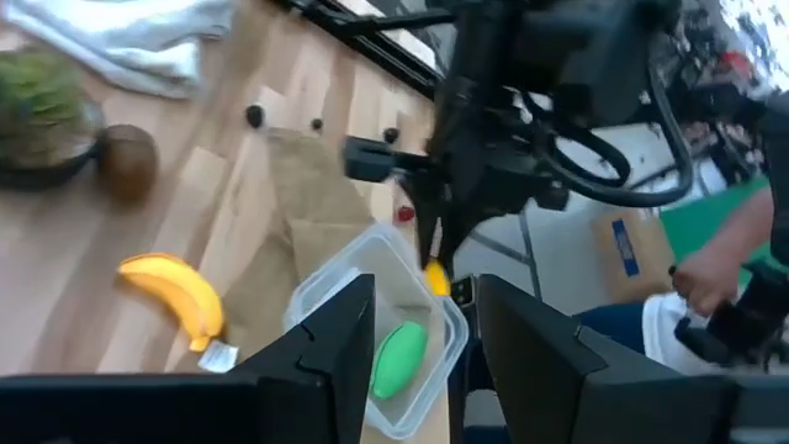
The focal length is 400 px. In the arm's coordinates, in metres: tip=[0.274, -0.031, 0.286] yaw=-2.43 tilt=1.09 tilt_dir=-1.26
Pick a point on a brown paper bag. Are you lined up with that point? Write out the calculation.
Brown paper bag: pixel (322, 217)
Going straight down, the gripper lands at: (180, 429)
Gap right in the image ~ 0.094 m
Gap up in the image ~ 0.245 m
Image right, in the arm's axes = (cos(yaw), sin(yaw)) = (cos(-2.43), sin(-2.43)) = (-0.757, -0.653)
Image up, in the arm's axes = (-sin(yaw), cos(yaw)) = (0.653, -0.757)
Move = gap right * image right + gap up * image up = 0.094 * (-0.757, -0.653) + 0.245 * (0.653, -0.757) = (0.089, -0.247) m
Target = tip + move = (0.274, -0.031) + (0.089, -0.247) = (0.363, -0.278) m
Length of the move = sqrt(0.089**2 + (-0.247)**2) = 0.263 m
Lined up (within 0.02 m)? 0.263 >= 0.02, so no
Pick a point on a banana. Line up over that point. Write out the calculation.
Banana: pixel (157, 271)
Going straight down, the gripper lands at: (180, 429)
Gap right in the image ~ -0.056 m
Gap up in the image ~ 0.111 m
Image right, in the arm's axes = (cos(yaw), sin(yaw)) = (cos(-2.43), sin(-2.43)) = (-0.757, -0.653)
Image up, in the arm's axes = (-sin(yaw), cos(yaw)) = (0.653, -0.757)
Move = gap right * image right + gap up * image up = -0.056 * (-0.757, -0.653) + 0.111 * (0.653, -0.757) = (0.115, -0.047) m
Target = tip + move = (0.274, -0.031) + (0.115, -0.047) = (0.389, -0.078) m
Length of the move = sqrt(0.115**2 + (-0.047)**2) = 0.124 m
Lined up to begin with (within 0.02 m)? 0.124 >= 0.02, so no
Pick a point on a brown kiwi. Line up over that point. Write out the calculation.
Brown kiwi: pixel (127, 159)
Going straight down, the gripper lands at: (180, 429)
Gap right in the image ~ -0.109 m
Gap up in the image ~ 0.193 m
Image right, in the arm's axes = (cos(yaw), sin(yaw)) = (cos(-2.43), sin(-2.43)) = (-0.757, -0.653)
Image up, in the arm's axes = (-sin(yaw), cos(yaw)) = (0.653, -0.757)
Move = gap right * image right + gap up * image up = -0.109 * (-0.757, -0.653) + 0.193 * (0.653, -0.757) = (0.209, -0.075) m
Target = tip + move = (0.274, -0.031) + (0.209, -0.075) = (0.483, -0.106) m
Length of the move = sqrt(0.209**2 + (-0.075)**2) = 0.222 m
Lined up to begin with (within 0.02 m)? 0.222 >= 0.02, so no
